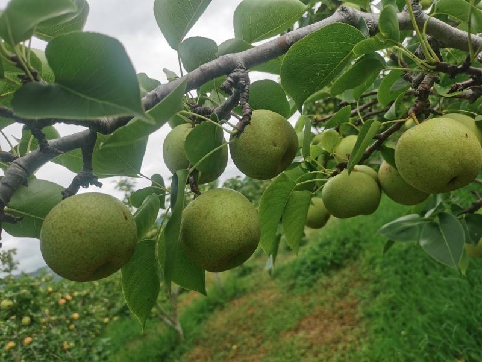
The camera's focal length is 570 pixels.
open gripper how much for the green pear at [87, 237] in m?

0.081 meters

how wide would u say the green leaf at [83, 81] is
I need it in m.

0.059 meters

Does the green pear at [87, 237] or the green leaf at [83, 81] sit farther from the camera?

The green pear

